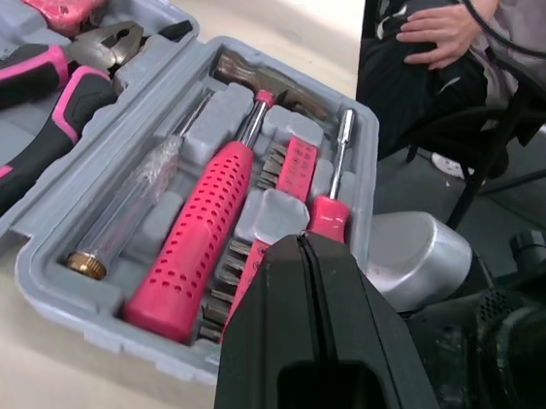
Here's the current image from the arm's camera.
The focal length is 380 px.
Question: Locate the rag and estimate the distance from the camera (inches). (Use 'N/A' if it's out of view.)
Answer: N/A

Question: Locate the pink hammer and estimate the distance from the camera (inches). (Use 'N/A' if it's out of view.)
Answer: (196, 243), 5.8 inches

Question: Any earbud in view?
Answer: no

